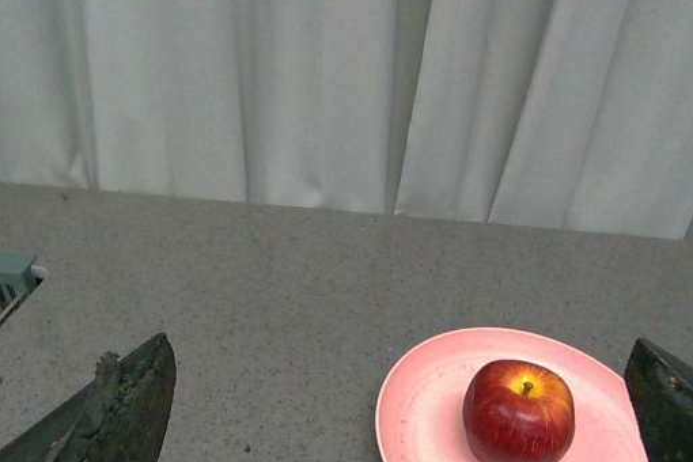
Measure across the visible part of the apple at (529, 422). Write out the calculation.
Actual size ≈ 7.5 cm
Opposite edges: (462, 406), (574, 434)
Size in the image = sqrt((574 - 462)^2 + (434 - 406)^2) = 115 px
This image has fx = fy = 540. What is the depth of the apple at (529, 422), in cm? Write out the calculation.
Depth = focal length * actual size / size in the image = 540 * 7.5 / 115 = 35.2 cm
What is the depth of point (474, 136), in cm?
66.7
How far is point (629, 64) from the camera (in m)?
0.608
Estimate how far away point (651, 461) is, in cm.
9.1
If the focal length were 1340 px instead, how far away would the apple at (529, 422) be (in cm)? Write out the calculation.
Depth = focal length * actual size / size in the image = 1340 * 7.5 / 115 = 87.4 cm
